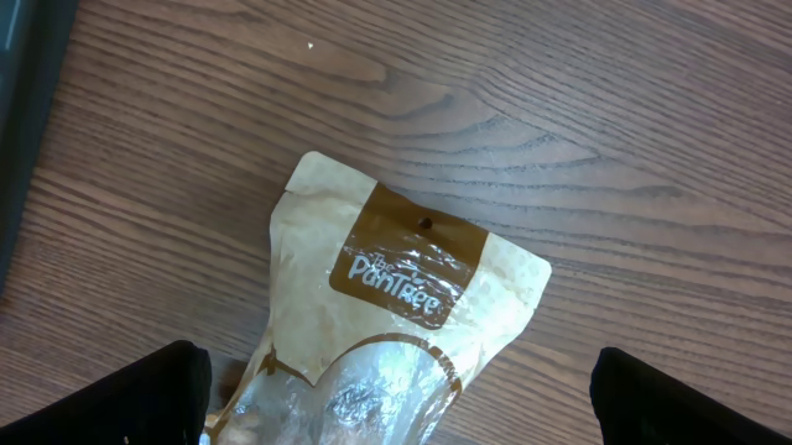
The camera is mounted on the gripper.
| axial distance tip to the snack bag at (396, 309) | 105 mm. |
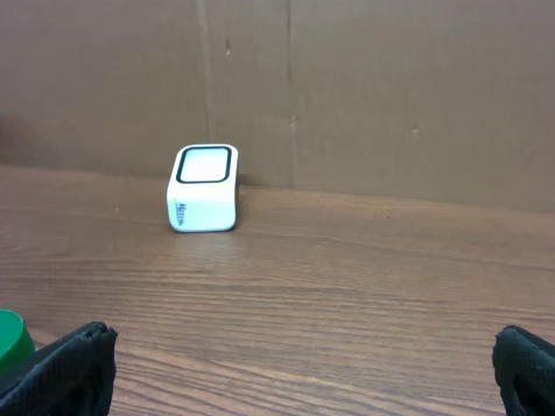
| axial distance tip to the scanner | 391 mm. |
